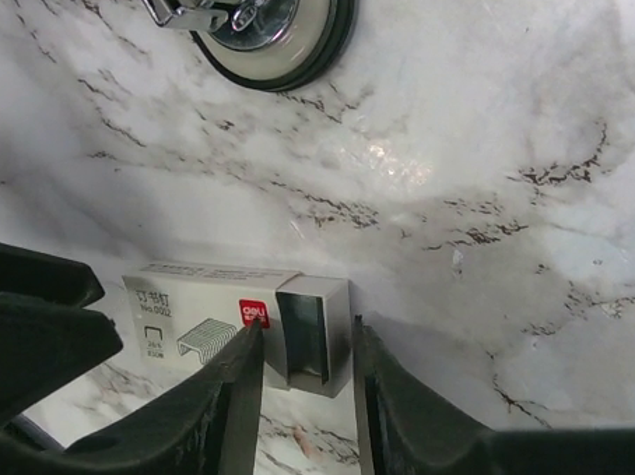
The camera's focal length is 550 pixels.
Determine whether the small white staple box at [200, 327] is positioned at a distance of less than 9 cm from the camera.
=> No
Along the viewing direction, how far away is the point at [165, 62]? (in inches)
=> 6.1 in
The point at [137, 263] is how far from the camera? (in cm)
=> 18.4 cm
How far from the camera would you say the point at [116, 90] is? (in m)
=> 0.165 m
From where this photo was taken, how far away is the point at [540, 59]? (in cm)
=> 11.3 cm
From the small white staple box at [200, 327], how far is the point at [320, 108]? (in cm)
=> 7.1 cm
